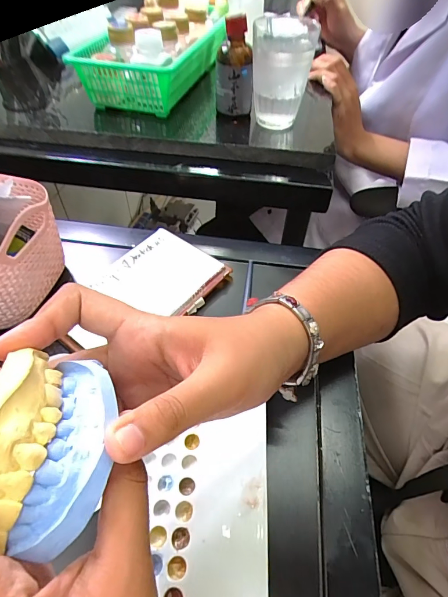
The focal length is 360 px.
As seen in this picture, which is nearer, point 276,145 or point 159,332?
point 159,332

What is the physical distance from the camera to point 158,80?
384mm

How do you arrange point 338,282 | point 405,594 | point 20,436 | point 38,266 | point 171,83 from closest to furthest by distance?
point 20,436, point 338,282, point 38,266, point 405,594, point 171,83

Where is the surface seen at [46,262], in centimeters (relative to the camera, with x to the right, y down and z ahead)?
(-15.5, -3.2, 31.0)

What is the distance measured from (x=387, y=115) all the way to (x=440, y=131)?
0.09 metres

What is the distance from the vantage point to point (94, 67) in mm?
391

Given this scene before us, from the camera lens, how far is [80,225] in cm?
39.2

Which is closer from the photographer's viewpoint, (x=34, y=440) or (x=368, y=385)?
(x=34, y=440)

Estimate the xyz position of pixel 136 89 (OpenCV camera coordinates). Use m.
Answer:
(-0.099, -0.237, 0.405)

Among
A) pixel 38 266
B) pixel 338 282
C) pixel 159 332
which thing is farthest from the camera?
pixel 38 266

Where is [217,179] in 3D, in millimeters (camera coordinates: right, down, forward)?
(-7, -128, 383)

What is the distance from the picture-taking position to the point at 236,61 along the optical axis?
1.323 ft

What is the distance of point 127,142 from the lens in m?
0.40

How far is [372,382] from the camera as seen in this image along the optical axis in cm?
44.9

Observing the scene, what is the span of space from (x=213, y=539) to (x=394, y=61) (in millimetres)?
662

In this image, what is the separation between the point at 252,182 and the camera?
1.266 ft

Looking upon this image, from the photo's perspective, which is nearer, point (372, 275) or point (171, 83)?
point (372, 275)

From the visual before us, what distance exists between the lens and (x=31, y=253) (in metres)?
0.29

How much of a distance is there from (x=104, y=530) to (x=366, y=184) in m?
0.70

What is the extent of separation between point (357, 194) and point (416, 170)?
0.346 ft

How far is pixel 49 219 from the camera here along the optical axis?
0.30 m

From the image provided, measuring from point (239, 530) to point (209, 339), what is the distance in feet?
0.42
